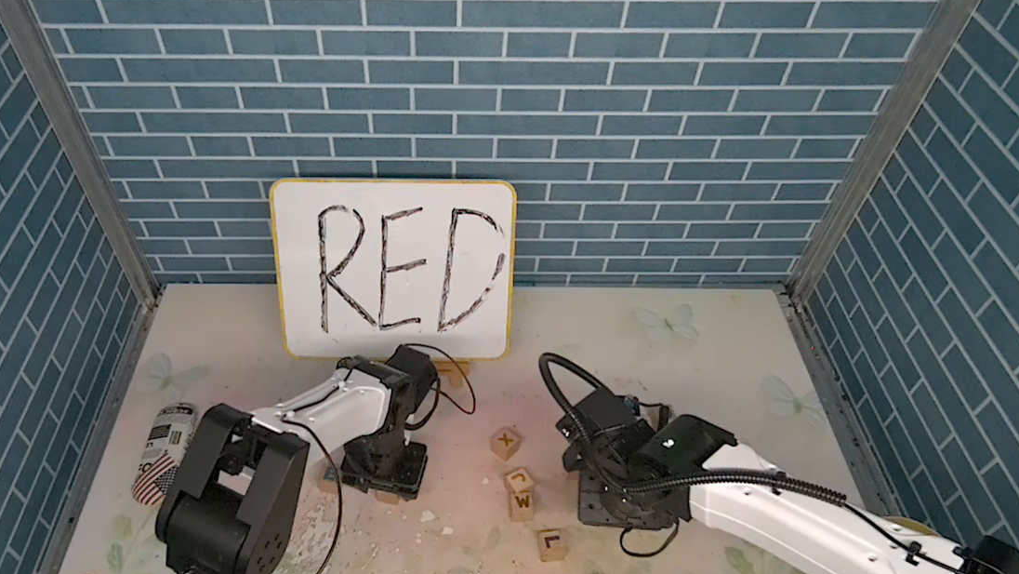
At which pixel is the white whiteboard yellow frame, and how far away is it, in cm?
(368, 270), 101.1 cm
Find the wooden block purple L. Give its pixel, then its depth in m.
(552, 544), 0.902 m
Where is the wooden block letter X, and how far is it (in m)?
(504, 443), 0.998 m
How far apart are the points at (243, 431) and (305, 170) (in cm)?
61.7
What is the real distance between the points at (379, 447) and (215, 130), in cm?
56.1
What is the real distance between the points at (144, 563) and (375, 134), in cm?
68.6
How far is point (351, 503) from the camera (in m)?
0.969
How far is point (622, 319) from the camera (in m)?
1.200
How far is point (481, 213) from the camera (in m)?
0.973
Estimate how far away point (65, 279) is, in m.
1.018
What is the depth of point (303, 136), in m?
1.036
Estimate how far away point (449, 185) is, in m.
0.956
